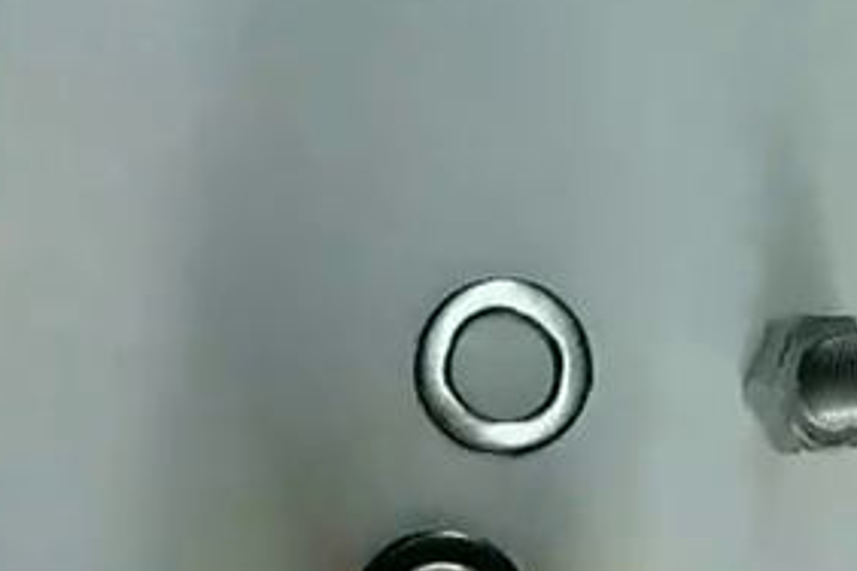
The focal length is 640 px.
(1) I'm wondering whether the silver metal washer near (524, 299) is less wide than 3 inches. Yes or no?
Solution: yes
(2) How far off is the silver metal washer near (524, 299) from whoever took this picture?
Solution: 5.1 inches
